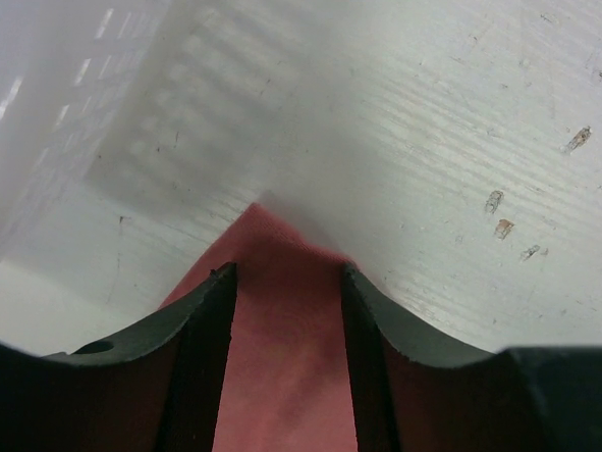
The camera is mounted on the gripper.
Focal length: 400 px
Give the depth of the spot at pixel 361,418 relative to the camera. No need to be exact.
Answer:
11 centimeters.
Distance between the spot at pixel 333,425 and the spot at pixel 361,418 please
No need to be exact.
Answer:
It comes to 7 centimeters.
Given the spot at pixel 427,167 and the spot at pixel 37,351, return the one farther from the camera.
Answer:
I think the spot at pixel 37,351.
